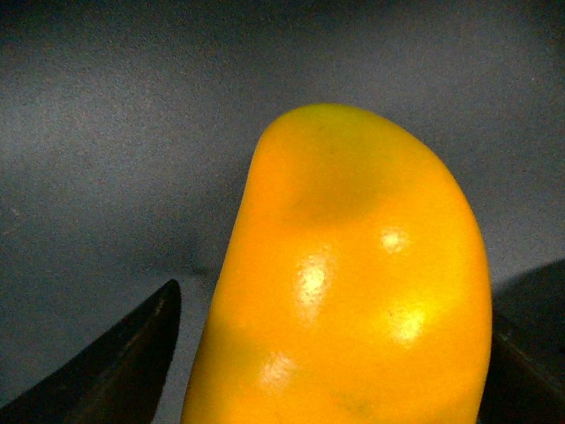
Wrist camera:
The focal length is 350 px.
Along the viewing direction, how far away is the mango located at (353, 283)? ~6.3 cm
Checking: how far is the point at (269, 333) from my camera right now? ~6.5 cm
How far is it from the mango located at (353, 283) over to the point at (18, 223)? ~10.5 cm
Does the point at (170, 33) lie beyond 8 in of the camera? no
